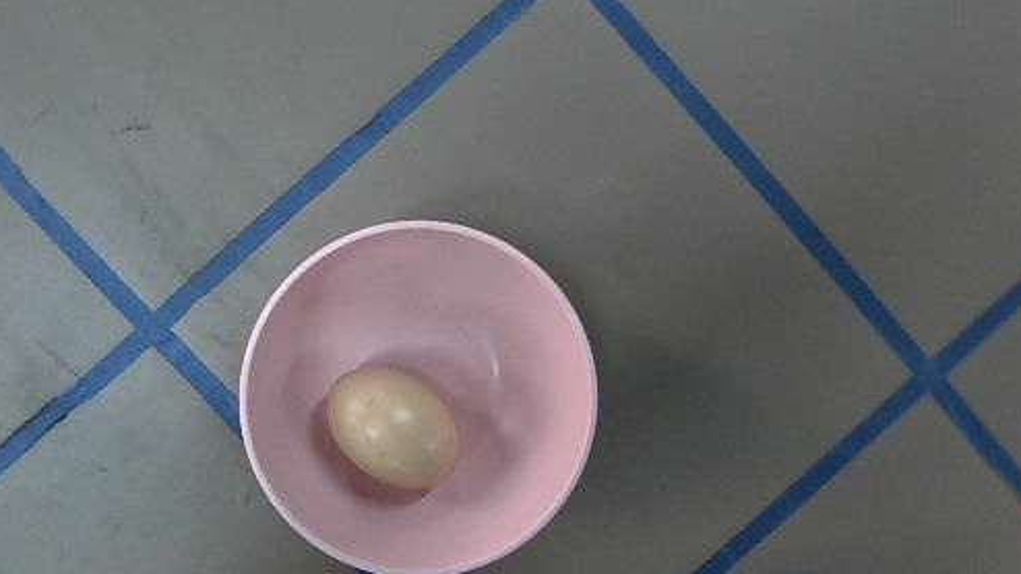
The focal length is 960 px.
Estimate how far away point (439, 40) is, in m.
0.389
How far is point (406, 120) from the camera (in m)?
0.391
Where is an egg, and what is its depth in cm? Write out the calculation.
Location: (391, 424)
Opposite edges: (344, 377), (444, 478)
Apparent span = √((444 − 344)² + (478 − 377)²) = 142 px
True span ≈ 5.5 cm
Depth = focal length × true span ÷ apparent span = 960 × 5.5 ÷ 142 = 37.2 cm
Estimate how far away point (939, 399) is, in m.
0.401
